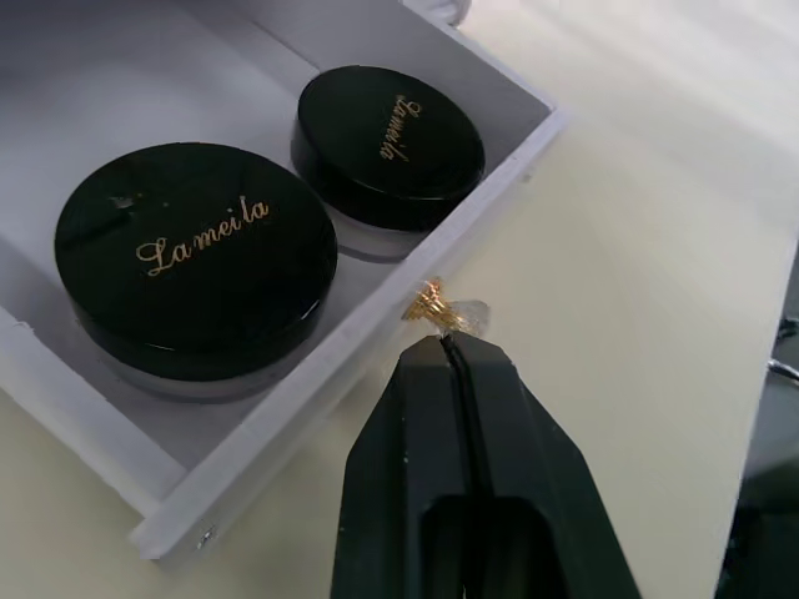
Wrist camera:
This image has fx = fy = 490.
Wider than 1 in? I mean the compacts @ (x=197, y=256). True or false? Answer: True
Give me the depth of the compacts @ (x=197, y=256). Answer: 3.7 in
